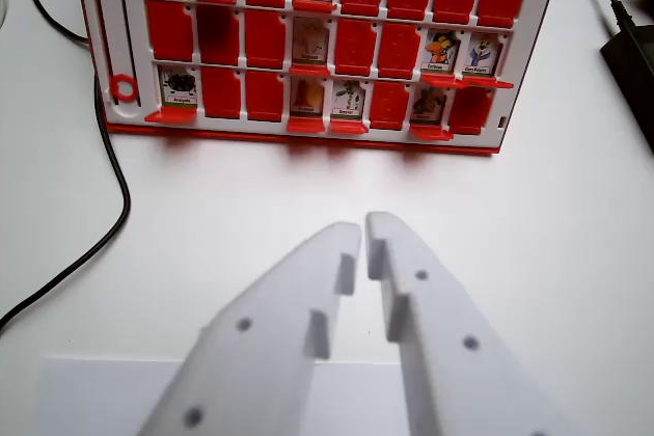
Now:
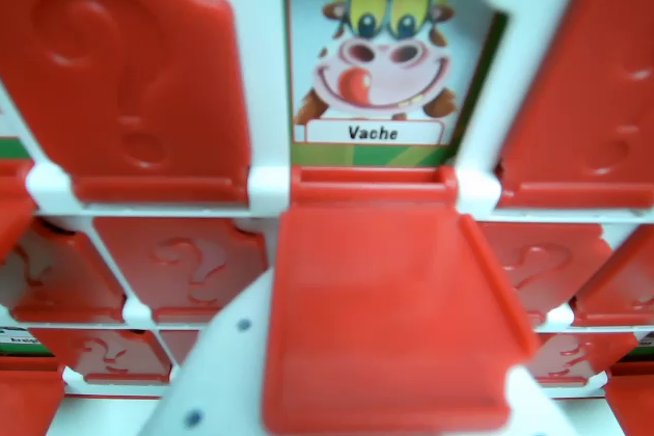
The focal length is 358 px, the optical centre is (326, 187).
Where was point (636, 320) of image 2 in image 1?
[402, 69]
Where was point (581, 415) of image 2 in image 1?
[412, 159]
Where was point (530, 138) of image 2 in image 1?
out of view
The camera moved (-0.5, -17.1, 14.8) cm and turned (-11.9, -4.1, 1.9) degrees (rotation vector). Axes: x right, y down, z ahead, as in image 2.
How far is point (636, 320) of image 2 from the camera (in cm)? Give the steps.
Same point in image 1: (402, 69)
Lens distortion: small
With the camera's turn undone = (402, 69) rotated by (11.9, 4.1, -1.9) degrees = (433, -28)
Disparity in y = -28 − 320 = -348 px
Pixels from centre = -28 − 187 = -215 px
Depth = (focal length × move down − pixels from centre × move ahead) ÷ disparity = (358 × (-17.1) − (-215) × 14.8) ÷ (-348) = (-6121.8 − (-3182)) ÷ (-348) = -2939.8 ÷ (-348) = 8.4 cm
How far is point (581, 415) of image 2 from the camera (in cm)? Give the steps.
Same point in image 1: (412, 159)
Lens distortion: small
With the camera's turn undone = (412, 159) rotated by (11.9, 4.1, -1.9) degrees = (441, 77)
Disparity in y = 77 − 415 = -338 px
Pixels from centre = 77 − 187 = -110 px
Depth = (focal length × move down − pixels from centre × move ahead) ÷ disparity = (358 × (-17.1) − (-110) × 14.8) ÷ (-338) = (-6121.8 − (-1628)) ÷ (-338) = -4493.8 ÷ (-338) = 13.3 cm
